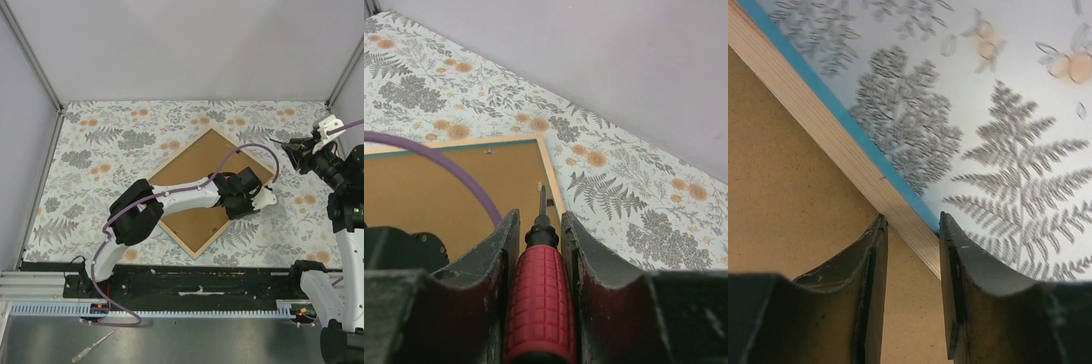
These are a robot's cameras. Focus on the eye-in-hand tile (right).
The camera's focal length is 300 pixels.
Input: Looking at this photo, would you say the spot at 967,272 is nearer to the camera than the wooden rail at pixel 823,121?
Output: Yep.
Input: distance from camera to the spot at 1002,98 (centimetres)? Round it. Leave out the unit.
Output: 14
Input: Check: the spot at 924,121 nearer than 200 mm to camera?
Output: Yep.
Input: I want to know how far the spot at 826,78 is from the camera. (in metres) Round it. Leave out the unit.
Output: 0.14
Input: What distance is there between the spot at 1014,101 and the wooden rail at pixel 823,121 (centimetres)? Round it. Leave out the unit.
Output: 9
